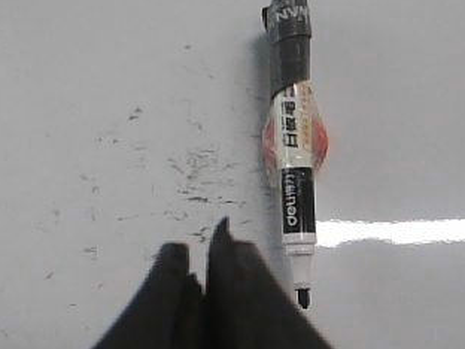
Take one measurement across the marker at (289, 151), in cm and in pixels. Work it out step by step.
Real size ≈ 2.8 cm
Opposite edges: (266, 155), (327, 146)
Apparent size = √((327 − 266)² + (155 − 146)²) = 62 px
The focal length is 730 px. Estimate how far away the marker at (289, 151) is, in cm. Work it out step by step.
Distance = focal length × real size ÷ apparent size = 730 × 2.8 ÷ 62 = 33.0 cm
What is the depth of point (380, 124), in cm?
34.1
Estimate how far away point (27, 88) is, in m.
0.349
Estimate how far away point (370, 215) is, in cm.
33.3
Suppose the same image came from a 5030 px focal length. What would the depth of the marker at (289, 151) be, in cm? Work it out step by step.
Distance = focal length × real size ÷ apparent size = 5030 × 2.8 ÷ 62 = 227.2 cm
